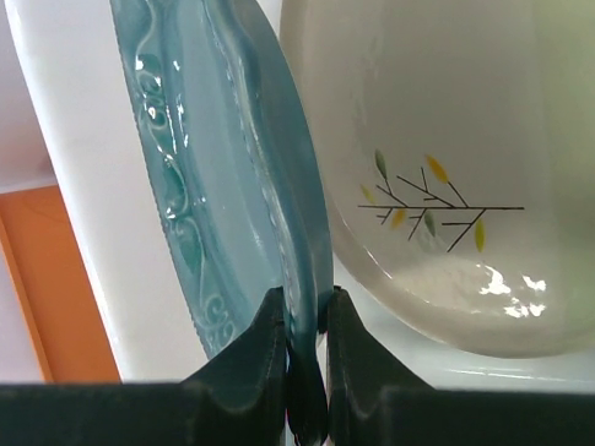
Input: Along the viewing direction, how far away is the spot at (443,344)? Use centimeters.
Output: Roughly 23.3 cm.
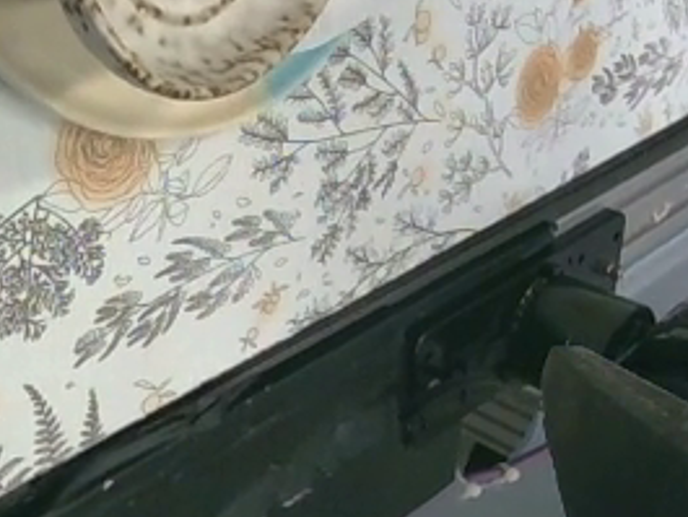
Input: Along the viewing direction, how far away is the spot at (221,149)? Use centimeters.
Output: Roughly 35.9 cm.
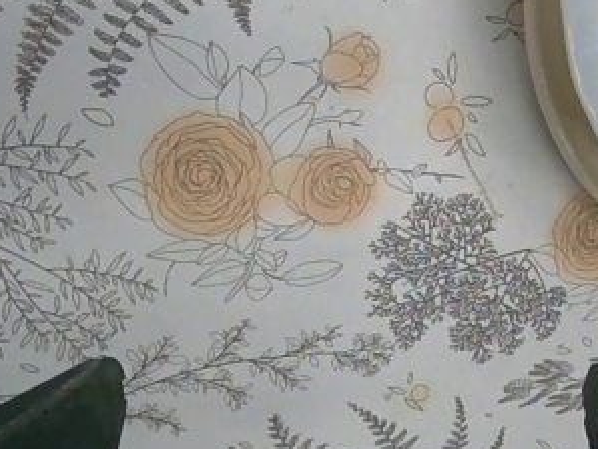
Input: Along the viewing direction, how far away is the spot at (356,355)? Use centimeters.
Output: Roughly 28.1 cm.
